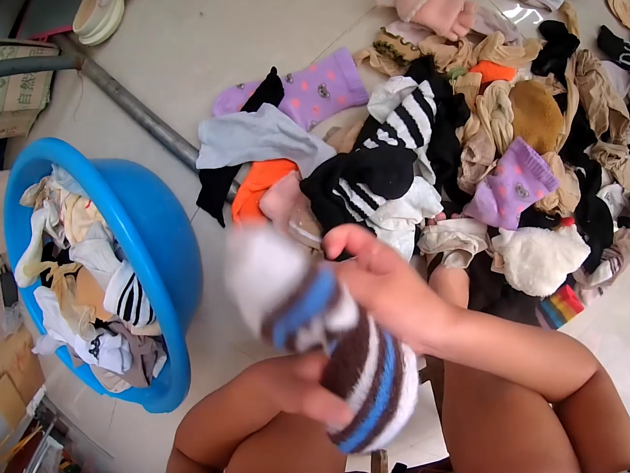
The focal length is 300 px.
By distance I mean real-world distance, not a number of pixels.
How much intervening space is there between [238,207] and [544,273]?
0.454 m

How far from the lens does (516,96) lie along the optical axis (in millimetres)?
317

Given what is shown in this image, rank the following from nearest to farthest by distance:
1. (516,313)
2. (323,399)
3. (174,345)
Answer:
1. (323,399)
2. (174,345)
3. (516,313)

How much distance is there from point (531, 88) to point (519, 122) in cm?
6.2

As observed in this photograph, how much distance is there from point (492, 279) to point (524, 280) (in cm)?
5.8

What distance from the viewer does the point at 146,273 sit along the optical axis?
296 mm

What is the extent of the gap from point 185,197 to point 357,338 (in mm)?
422

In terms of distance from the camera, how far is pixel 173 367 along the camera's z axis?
0.348 metres

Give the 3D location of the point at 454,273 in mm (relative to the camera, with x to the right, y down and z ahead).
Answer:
(208, 54, 407)

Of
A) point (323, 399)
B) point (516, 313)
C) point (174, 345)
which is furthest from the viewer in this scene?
point (516, 313)

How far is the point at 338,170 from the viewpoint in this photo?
308 millimetres

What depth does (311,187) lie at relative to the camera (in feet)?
1.112

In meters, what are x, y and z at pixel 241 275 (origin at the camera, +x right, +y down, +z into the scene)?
(-0.041, 0.021, 0.160)

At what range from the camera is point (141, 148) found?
0.435 meters

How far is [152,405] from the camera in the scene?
1.346 ft

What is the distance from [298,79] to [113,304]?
15.16 inches

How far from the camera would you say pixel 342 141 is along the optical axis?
0.380m

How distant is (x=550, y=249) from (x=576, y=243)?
0.158ft

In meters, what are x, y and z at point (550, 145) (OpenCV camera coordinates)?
(0.308, -0.132, 0.294)

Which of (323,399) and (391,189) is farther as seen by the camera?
(391,189)

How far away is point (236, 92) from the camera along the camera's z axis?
40.3 centimetres

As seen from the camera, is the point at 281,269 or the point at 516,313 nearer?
the point at 281,269
